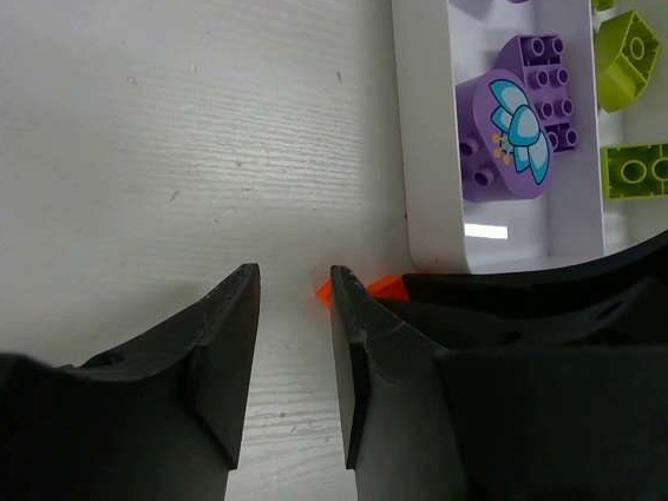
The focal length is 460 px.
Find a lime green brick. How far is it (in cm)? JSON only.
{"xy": [642, 170], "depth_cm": 26.2}
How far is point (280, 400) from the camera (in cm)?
19.5
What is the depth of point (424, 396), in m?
0.045
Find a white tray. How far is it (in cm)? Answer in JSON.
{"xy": [427, 17], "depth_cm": 19.9}
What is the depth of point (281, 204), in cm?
19.7
